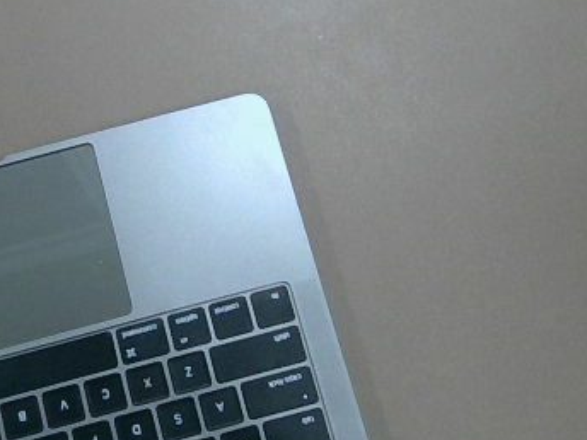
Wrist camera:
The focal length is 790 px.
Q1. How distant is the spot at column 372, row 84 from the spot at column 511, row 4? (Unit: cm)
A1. I get 7.8 cm.

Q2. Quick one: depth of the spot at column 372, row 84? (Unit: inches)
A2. It's roughly 15.3 in from the lens.

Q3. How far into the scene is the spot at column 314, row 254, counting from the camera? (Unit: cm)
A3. Maybe 36.4 cm.

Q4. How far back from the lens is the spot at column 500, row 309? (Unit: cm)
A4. The depth is 36.1 cm.

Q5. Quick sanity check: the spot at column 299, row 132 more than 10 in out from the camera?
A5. yes

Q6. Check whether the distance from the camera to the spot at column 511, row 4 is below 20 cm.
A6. no

